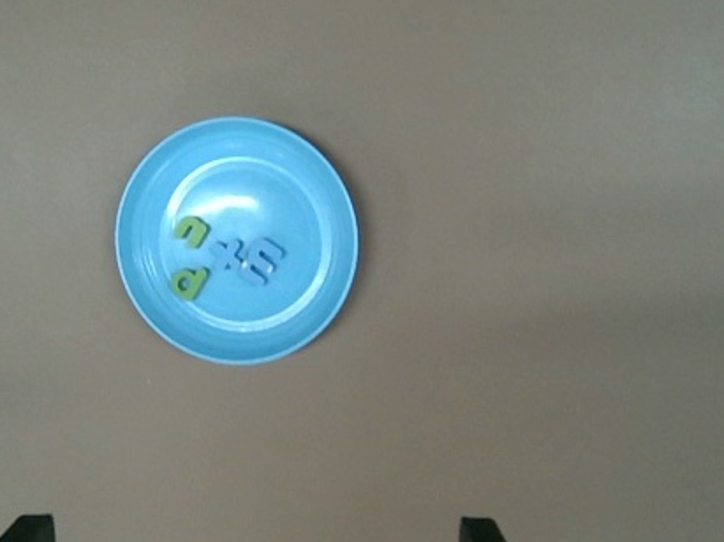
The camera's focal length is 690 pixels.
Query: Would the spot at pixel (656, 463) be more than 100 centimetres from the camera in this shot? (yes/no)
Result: no
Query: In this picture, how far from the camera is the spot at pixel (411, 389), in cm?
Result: 58.1 centimetres
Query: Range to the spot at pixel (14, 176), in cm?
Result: 56.8 centimetres
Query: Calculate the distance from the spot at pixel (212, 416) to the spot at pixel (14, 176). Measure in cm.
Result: 27.0 centimetres
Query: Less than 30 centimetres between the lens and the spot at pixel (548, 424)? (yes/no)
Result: no
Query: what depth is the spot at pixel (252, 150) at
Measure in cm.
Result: 55.3 centimetres
